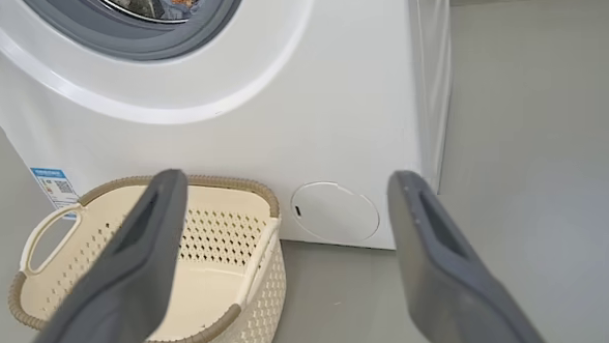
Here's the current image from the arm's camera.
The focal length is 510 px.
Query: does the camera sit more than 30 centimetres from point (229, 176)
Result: yes
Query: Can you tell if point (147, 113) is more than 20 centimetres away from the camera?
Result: yes
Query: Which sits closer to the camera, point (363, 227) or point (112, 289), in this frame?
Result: point (112, 289)
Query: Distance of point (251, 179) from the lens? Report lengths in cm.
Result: 57.8 centimetres
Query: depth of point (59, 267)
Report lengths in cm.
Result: 57.4 centimetres
